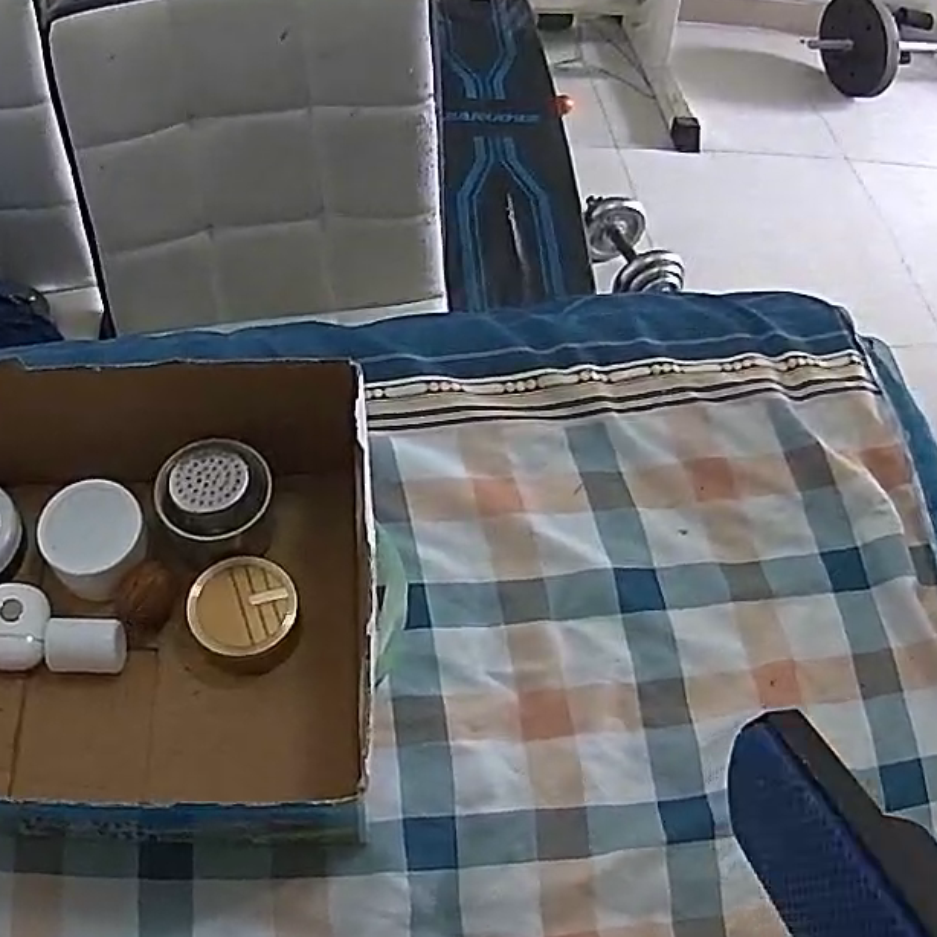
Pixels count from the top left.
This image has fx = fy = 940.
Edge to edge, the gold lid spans 6.2 centimetres.
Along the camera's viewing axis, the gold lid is 51.3 centimetres out.
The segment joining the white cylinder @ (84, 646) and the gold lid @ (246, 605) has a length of 9.6 centimetres.
